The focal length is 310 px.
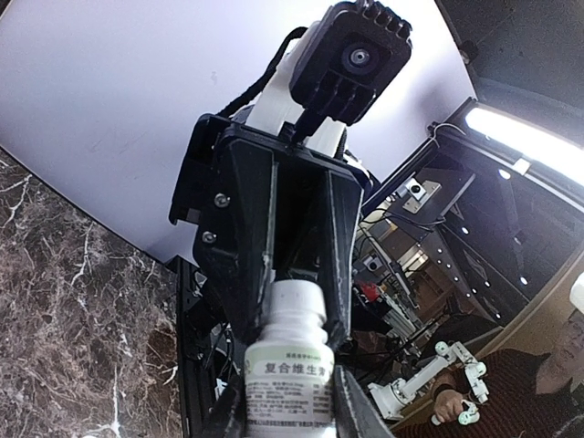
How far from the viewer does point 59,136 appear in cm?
54.7

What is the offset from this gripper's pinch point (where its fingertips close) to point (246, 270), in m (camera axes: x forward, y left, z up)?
(0.009, 0.015, 0.038)

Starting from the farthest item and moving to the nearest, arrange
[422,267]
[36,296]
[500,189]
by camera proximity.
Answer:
[422,267] → [500,189] → [36,296]

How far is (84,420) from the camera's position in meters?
0.280

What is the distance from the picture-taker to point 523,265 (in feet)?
12.127

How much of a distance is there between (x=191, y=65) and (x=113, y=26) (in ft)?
0.626

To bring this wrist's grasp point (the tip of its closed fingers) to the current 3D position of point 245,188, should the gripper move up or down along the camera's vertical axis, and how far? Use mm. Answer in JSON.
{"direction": "up", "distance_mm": 66}

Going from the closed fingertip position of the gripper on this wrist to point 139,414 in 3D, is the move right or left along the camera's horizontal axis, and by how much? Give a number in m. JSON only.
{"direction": "left", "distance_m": 0.209}

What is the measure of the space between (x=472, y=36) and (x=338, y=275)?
10.608 ft

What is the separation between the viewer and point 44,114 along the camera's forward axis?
0.510 metres

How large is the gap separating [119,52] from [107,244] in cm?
39.6

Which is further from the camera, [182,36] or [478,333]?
[478,333]

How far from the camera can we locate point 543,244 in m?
3.181

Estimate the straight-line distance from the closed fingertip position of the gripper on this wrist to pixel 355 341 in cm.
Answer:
353.0

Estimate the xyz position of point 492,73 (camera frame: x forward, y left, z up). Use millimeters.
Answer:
(2240, -1927, 1362)

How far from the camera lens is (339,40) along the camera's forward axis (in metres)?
0.103

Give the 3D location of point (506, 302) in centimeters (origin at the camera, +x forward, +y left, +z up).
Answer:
(415.0, -367.1, -135.4)

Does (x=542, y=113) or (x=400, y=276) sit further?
(x=542, y=113)

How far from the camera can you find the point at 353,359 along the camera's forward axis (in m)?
3.046

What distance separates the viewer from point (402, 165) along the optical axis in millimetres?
812

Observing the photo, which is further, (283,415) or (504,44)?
(504,44)

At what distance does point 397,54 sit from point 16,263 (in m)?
0.531

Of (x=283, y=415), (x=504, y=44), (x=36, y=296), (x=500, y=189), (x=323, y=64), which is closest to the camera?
(x=283, y=415)

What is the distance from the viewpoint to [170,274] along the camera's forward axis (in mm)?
691

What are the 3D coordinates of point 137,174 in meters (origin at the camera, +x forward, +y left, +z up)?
(0.646, 0.330, 0.102)

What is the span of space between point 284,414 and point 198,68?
2.112ft

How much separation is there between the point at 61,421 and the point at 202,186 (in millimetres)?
352
